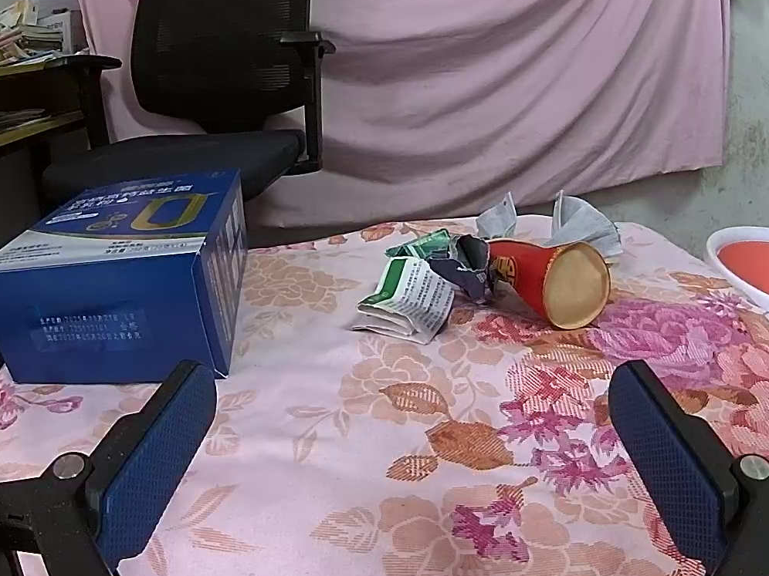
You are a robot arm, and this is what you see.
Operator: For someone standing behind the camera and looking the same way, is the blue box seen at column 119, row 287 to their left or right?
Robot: left
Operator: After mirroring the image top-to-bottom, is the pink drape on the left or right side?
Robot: right
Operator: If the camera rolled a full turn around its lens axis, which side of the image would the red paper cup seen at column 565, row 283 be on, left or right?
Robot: right
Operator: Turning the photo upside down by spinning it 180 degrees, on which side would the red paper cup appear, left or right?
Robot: left
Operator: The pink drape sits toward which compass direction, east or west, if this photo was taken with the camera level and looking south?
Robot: west
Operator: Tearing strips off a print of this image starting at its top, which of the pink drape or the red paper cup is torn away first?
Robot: the pink drape
